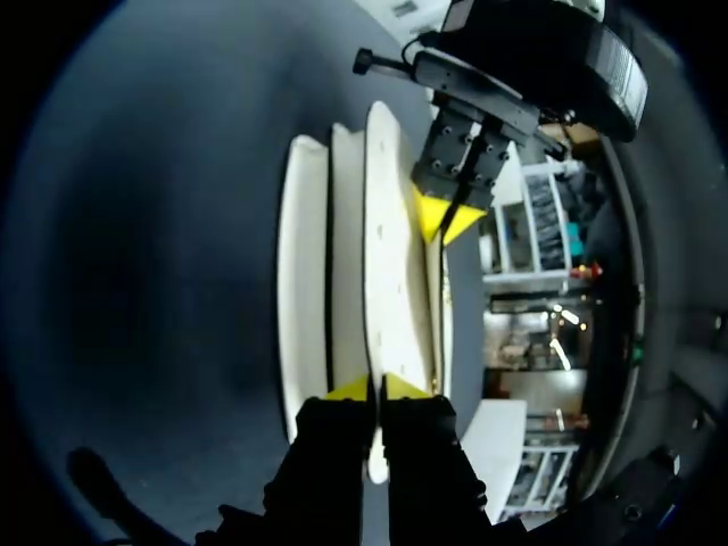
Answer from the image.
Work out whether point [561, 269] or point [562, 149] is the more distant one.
Point [561, 269] lies farther out.
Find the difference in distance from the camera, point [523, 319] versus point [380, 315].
It's 3.253 m deeper.
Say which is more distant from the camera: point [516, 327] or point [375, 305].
It's point [516, 327].
